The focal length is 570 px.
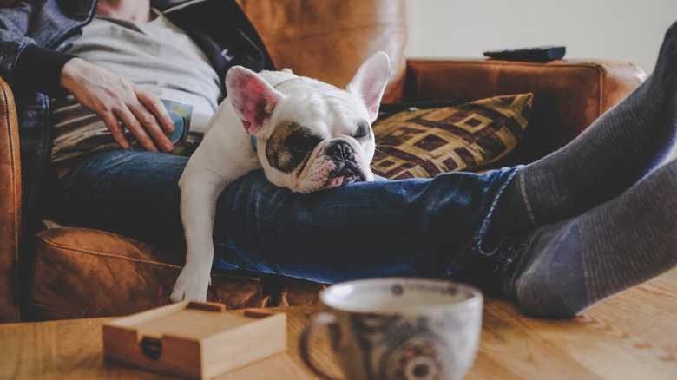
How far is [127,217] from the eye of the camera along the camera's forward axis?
3.43 feet

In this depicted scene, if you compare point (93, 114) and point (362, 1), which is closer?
point (93, 114)

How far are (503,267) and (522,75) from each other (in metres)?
0.94

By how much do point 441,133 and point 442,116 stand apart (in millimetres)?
83

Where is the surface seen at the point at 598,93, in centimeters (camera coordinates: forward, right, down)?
(135, 61, -23)

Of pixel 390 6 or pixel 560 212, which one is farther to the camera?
pixel 390 6

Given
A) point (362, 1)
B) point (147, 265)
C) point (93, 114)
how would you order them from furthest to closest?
point (362, 1)
point (93, 114)
point (147, 265)

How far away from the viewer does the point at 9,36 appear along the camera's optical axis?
118cm

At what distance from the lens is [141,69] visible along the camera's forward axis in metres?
1.41

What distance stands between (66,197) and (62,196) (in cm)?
2

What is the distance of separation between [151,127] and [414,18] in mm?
1872

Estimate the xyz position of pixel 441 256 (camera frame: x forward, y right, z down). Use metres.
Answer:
(0.75, 0.13, 0.09)

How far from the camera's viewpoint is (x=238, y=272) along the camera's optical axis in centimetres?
104

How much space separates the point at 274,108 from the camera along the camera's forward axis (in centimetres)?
112

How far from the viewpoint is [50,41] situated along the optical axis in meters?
1.31

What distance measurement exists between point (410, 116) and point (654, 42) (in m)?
1.58

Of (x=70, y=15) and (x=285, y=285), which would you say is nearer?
(x=285, y=285)

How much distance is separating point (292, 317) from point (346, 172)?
40cm

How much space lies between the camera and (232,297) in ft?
3.38

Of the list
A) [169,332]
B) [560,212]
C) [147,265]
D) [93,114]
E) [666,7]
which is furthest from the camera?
[666,7]

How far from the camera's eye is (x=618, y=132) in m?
0.68

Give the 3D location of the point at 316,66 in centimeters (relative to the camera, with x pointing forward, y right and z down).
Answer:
(174, -7, -38)

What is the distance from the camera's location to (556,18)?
2.58 m
